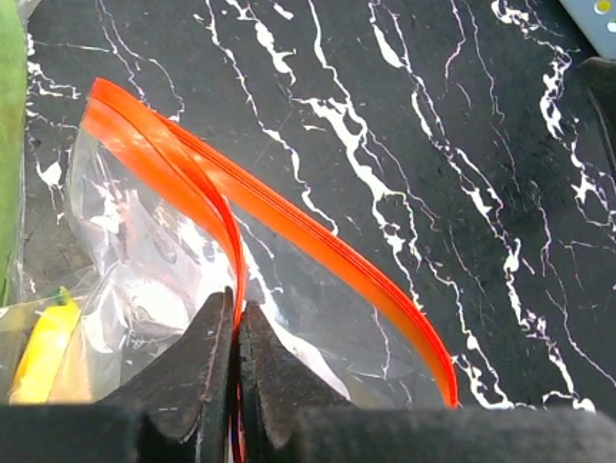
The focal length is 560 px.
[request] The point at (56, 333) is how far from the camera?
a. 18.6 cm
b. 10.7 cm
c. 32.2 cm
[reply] a
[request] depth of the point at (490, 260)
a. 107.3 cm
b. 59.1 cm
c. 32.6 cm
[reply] c
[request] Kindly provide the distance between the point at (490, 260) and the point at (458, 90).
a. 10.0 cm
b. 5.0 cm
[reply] a
